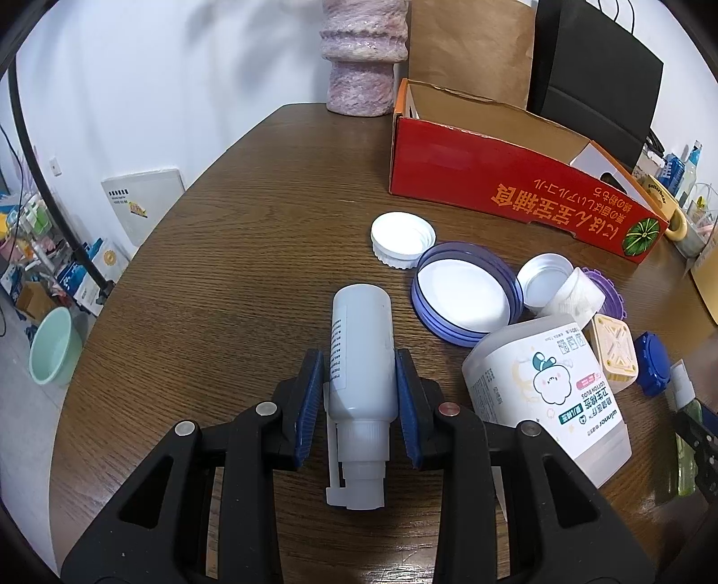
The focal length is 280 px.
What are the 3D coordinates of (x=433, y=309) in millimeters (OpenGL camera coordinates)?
(40, -13, -140)

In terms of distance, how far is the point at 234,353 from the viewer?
13.0 centimetres

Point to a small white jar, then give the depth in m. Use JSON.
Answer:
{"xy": [561, 288], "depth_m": 0.119}

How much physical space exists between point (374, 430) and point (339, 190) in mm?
189

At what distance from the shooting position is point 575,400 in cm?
7.5

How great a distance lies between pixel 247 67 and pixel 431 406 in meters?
0.60

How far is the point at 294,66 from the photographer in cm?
38.1

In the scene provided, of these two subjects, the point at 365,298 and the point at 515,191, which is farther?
the point at 515,191

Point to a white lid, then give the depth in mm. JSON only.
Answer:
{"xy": [403, 238], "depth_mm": 165}

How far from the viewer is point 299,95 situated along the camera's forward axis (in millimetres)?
428

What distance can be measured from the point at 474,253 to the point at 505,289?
3.1cm

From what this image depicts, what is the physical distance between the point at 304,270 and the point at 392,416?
0.10 metres

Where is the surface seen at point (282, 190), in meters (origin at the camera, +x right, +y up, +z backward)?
(-0.065, 0.081, -0.223)

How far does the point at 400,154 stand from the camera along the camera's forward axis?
189mm

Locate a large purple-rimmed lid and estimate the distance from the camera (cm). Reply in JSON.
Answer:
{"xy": [467, 299], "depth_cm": 15.6}

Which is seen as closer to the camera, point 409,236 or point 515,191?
point 409,236

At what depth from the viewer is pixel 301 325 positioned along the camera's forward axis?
143 millimetres

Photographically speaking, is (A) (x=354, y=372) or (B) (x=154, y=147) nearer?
(A) (x=354, y=372)

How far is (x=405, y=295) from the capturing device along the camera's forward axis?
0.16m

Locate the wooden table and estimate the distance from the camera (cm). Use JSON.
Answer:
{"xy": [225, 270], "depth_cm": 16.5}

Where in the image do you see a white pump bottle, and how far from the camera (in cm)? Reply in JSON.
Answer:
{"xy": [361, 342], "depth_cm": 11.1}

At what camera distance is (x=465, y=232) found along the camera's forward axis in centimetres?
19.7
